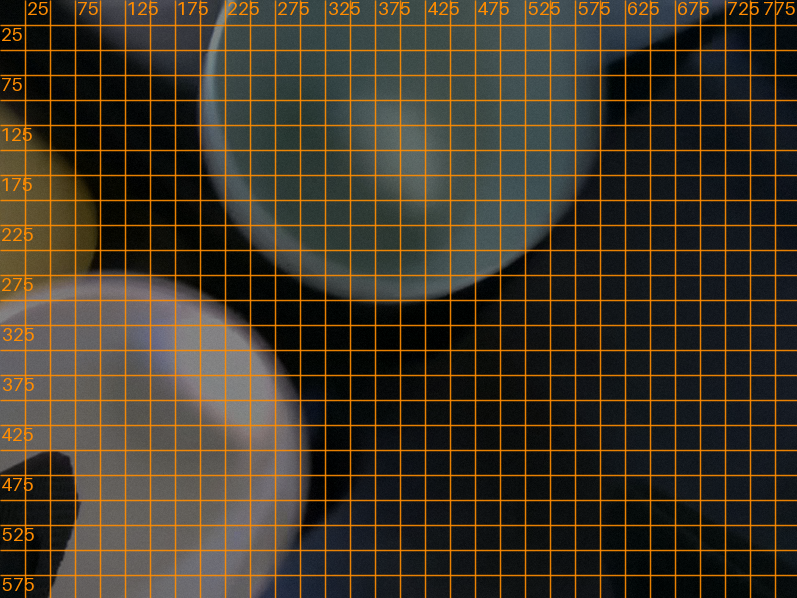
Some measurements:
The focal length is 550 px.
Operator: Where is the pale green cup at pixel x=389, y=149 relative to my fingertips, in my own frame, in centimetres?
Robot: 1.5 cm right, 3.4 cm up, 12.1 cm forward
